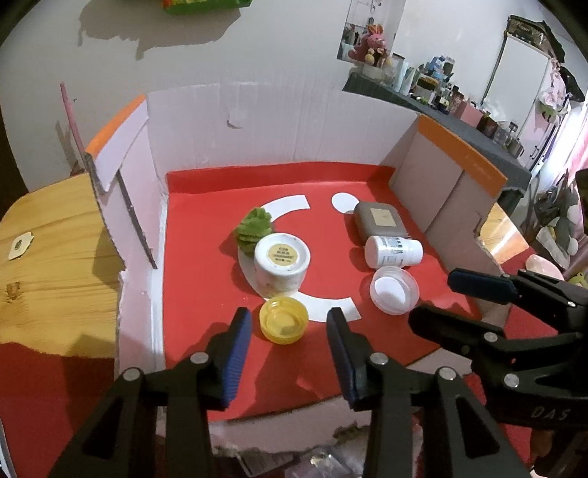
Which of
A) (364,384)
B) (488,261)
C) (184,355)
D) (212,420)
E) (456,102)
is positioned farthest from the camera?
(456,102)

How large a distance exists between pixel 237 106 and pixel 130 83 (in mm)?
968

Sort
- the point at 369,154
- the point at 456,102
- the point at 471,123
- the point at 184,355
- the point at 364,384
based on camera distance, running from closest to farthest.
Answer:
the point at 364,384, the point at 184,355, the point at 369,154, the point at 456,102, the point at 471,123

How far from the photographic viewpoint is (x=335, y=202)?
0.800ft

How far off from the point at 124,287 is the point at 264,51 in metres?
1.073

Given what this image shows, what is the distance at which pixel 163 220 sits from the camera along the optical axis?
19.0cm

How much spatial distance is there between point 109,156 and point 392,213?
0.229 meters

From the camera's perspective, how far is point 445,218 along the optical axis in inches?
8.35

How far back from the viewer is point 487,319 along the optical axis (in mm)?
149

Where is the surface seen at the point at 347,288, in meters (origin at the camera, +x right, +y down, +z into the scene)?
(0.042, 0.037, 0.176)

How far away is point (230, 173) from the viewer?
0.706 feet

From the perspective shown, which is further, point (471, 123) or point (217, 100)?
point (471, 123)

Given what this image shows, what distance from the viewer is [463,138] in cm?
56.2

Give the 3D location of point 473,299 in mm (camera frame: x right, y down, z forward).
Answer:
(173, 55, 173)

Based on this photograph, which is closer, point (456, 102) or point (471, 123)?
point (456, 102)

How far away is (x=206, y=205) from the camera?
0.209 metres

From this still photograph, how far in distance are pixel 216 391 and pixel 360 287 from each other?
139 mm

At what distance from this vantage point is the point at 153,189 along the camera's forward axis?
0.568ft

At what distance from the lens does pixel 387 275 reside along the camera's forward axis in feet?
0.595

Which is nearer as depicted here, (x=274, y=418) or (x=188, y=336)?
(x=274, y=418)

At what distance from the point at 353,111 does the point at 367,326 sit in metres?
0.194

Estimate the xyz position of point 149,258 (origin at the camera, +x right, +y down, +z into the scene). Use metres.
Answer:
(-0.108, 0.013, 0.153)

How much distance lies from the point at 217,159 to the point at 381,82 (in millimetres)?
1053
